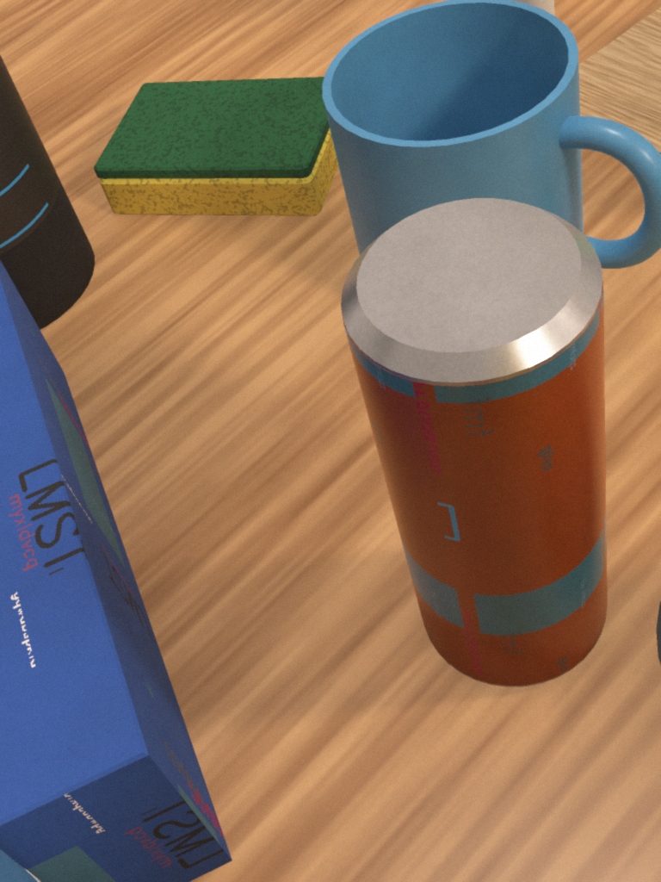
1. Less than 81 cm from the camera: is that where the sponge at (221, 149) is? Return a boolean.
True
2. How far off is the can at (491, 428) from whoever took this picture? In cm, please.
21.5 cm.
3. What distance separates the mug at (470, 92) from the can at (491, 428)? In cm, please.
22.9 cm.
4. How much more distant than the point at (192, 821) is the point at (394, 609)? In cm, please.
6.3 cm.
